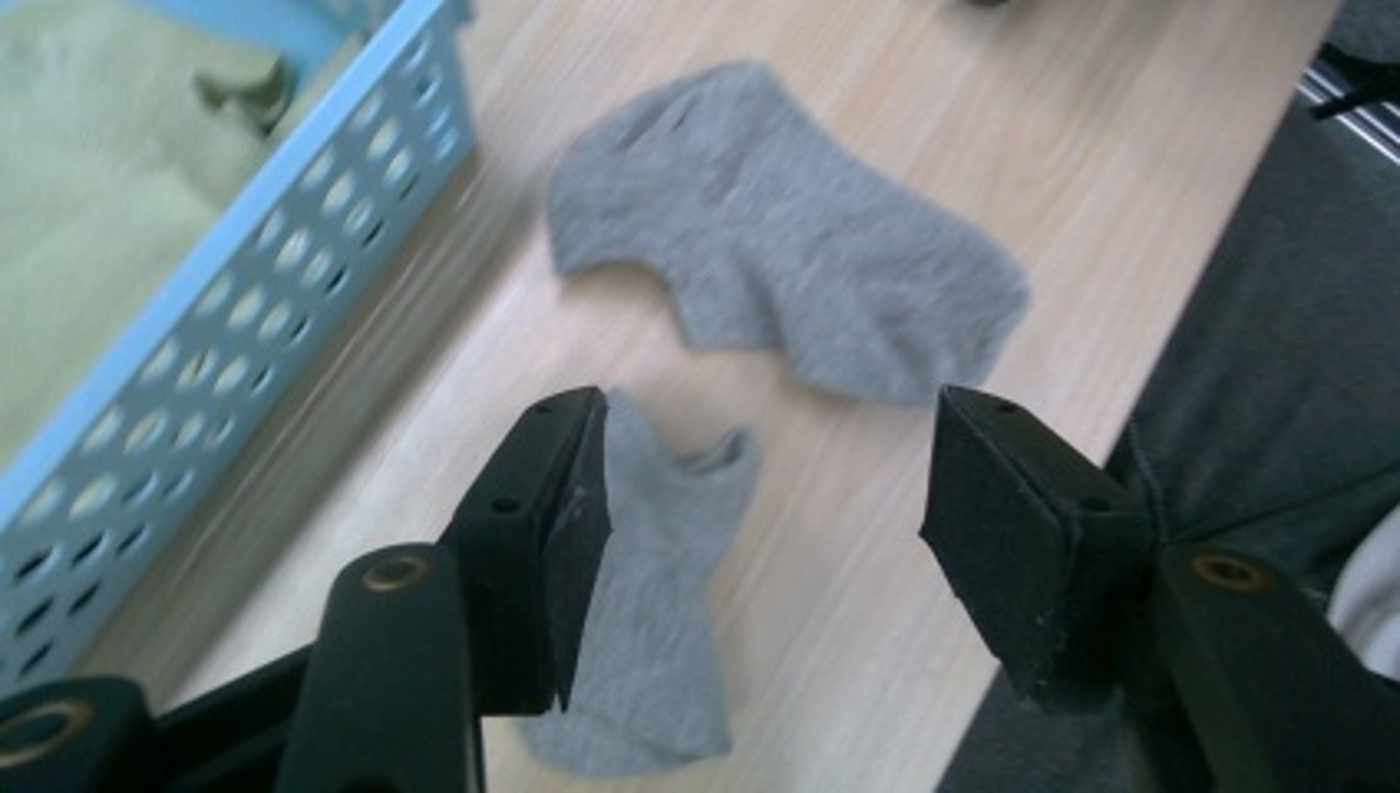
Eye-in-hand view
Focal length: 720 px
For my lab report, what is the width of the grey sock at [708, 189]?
~2.9 inches.

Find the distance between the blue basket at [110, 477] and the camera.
~5.4 inches.

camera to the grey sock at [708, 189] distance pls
~8.7 inches.

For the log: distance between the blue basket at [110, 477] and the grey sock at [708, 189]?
~6.4 inches.

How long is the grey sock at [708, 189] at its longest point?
~5.8 inches.

